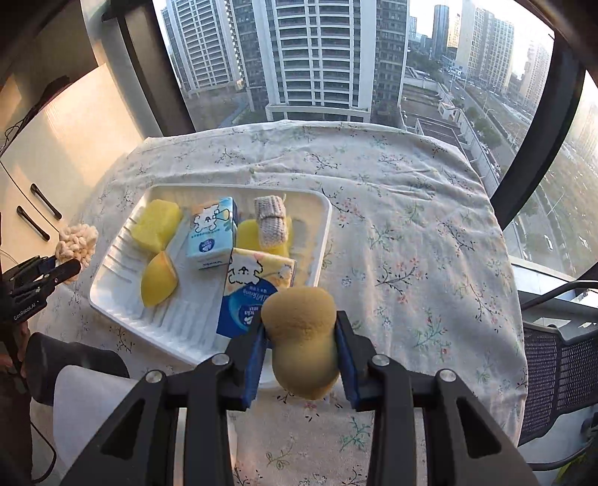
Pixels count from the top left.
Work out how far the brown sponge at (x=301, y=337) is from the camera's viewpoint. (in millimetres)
Roughly 97 mm
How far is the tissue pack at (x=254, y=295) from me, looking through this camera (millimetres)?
Roughly 171 mm
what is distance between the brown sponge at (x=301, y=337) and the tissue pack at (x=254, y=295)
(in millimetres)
Roughly 83 mm
